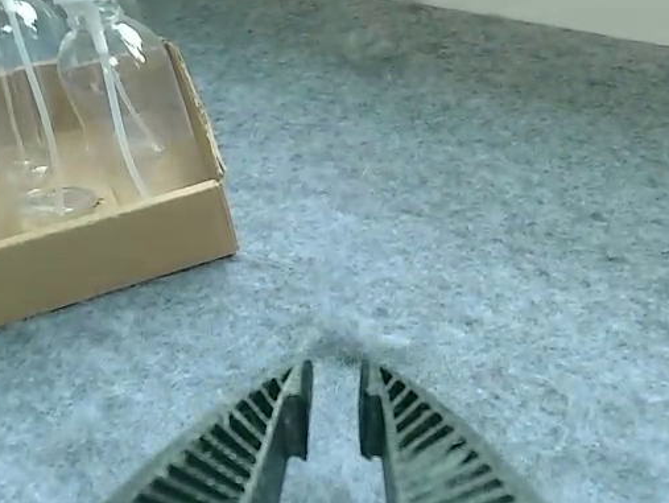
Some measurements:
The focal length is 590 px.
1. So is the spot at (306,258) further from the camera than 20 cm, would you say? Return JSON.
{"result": true}
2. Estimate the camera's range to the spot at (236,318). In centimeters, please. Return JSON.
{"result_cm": 24.4}
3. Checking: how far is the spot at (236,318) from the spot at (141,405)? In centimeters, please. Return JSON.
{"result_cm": 4.9}
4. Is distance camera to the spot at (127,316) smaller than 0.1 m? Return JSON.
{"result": false}
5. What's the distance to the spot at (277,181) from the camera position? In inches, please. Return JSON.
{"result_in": 12.1}
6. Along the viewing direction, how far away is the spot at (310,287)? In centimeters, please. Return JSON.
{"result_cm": 25.3}
